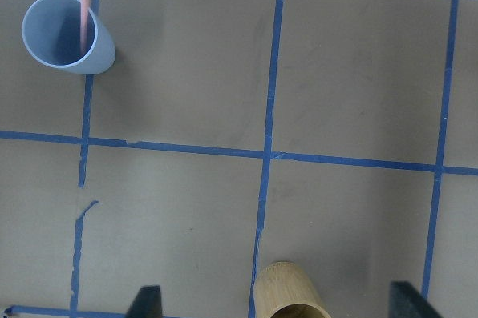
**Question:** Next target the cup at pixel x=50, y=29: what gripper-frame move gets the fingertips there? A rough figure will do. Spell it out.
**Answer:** left: twenty-four centimetres, up: eighteen centimetres, forward: twenty-nine centimetres

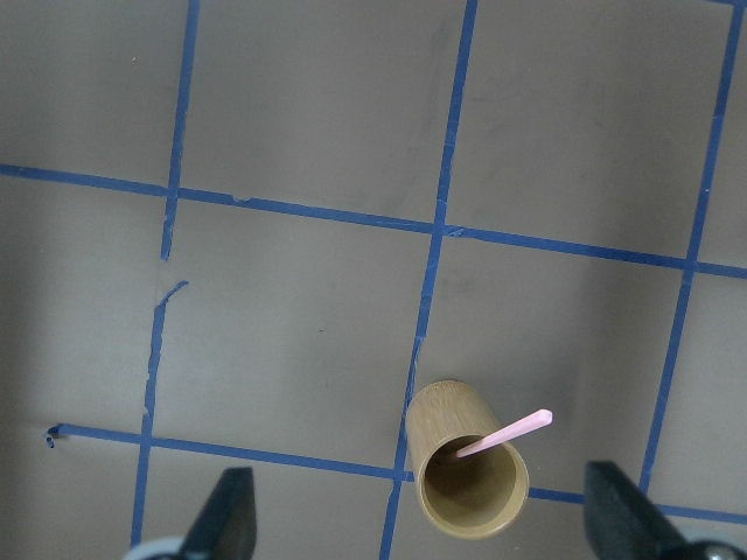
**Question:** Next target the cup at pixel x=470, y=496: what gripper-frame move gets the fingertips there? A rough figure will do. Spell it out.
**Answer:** right: six centimetres, down: fourteen centimetres, forward: twenty-seven centimetres

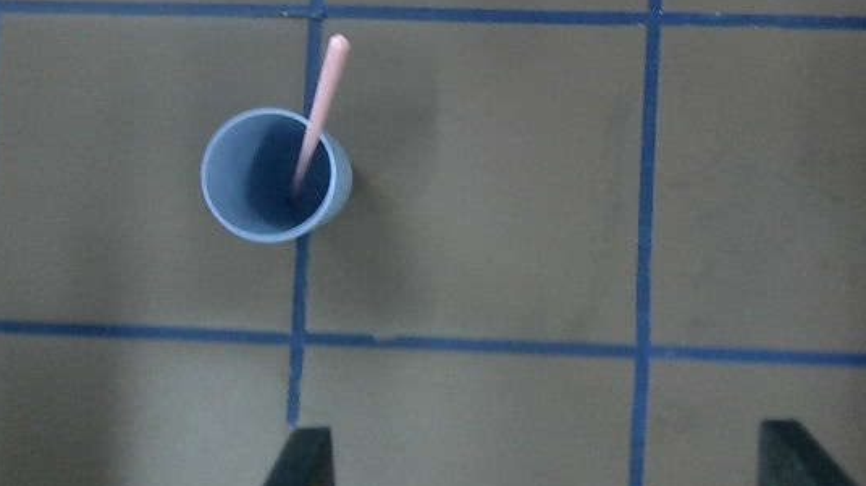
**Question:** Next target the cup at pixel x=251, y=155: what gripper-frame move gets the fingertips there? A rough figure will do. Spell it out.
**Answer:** left: seventeen centimetres, up: four centimetres, forward: thirty-three centimetres

